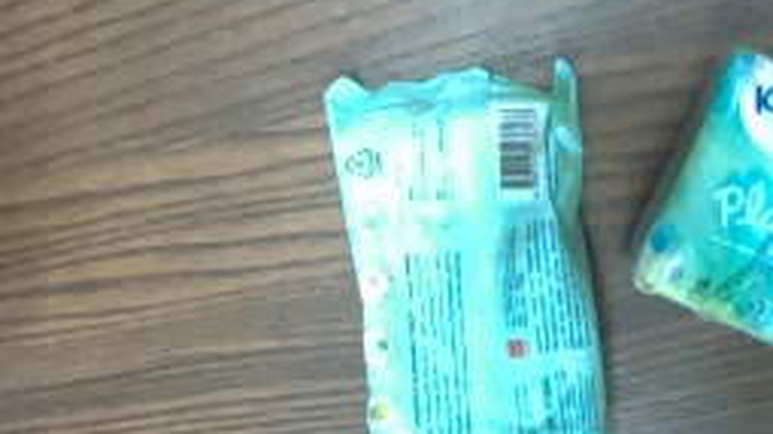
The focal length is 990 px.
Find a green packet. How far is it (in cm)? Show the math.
Position in the image: (459, 144)
Endpoints: (359, 290), (589, 271)
Apparent span = √((589 − 359)² + (290 − 271)²) = 231 px
True span ≈ 6.9 cm
Depth = focal length × true span / apparent span = 990 × 6.9 / 231 = 29.6 cm
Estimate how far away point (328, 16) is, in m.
0.315
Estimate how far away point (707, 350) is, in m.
0.308
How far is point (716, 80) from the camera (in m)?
0.274
